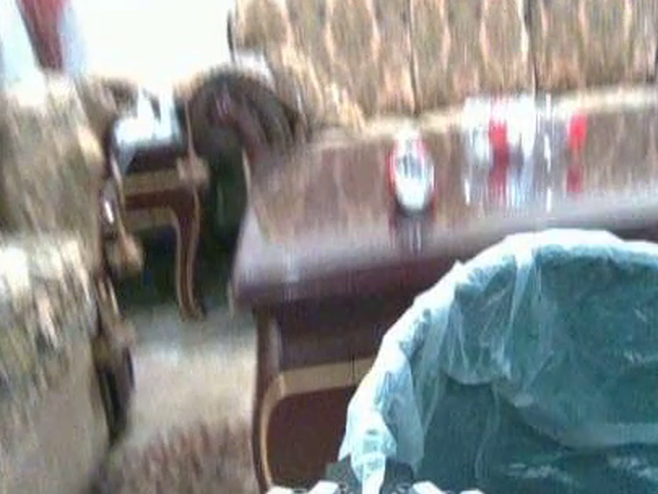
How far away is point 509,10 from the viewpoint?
2.331 m

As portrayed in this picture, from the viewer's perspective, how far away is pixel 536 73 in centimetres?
234.5

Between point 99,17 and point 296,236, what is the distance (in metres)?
2.271

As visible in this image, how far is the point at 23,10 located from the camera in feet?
7.456

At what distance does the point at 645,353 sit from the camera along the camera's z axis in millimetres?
234

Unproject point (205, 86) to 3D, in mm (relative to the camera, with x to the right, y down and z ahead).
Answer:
(-389, -377, 1707)

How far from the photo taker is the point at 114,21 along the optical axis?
99.08 inches

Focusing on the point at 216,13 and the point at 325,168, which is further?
the point at 216,13

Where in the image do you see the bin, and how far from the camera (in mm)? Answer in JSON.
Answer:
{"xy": [624, 426], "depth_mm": 237}

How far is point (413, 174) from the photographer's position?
690mm

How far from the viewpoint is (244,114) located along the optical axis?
5.644 ft

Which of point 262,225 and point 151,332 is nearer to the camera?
point 262,225

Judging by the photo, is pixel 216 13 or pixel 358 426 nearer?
pixel 358 426

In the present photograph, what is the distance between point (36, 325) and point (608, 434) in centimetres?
86.2

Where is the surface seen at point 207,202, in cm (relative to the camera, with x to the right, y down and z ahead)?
(-41.3, -11.2, 181.6)

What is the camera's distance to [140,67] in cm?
210.4

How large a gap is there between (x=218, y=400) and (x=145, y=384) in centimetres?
27.5

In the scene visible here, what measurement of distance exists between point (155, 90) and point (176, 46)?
631 millimetres
